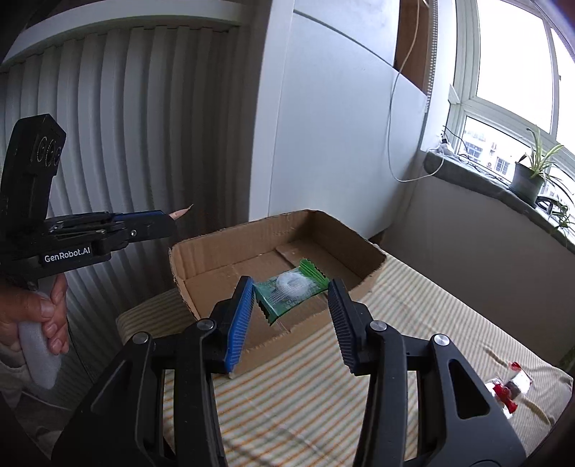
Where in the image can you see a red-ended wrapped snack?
(508,389)

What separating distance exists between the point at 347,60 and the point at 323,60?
6.4cm

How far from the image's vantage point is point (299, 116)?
0.299 m

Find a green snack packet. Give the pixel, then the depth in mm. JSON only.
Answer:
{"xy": [291, 289], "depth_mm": 116}

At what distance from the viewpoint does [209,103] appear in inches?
12.52

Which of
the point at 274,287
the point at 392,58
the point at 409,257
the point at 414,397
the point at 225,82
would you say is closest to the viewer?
the point at 274,287

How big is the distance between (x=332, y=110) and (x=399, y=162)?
385mm

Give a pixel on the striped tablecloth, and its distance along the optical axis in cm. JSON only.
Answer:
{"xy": [413, 323], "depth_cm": 26.5}

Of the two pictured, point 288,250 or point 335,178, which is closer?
point 288,250

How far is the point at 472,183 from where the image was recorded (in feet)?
1.740

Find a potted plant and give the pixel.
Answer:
[526,176]

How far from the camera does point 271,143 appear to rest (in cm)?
28.7

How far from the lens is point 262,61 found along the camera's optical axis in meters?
0.210

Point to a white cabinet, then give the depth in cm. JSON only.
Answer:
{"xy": [341, 143], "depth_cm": 39.4}

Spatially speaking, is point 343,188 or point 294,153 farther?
point 343,188

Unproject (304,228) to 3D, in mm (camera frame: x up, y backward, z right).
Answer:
(-2, -402, 29)

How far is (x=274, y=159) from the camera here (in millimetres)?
309

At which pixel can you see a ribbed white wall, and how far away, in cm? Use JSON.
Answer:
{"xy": [125, 143], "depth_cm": 26.5}

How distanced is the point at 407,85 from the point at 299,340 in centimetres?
63.6

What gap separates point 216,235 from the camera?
294mm

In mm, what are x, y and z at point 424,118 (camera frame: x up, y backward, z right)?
(381, -599, 477)

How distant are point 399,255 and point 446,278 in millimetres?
226

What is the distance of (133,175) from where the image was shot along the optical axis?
0.297 metres
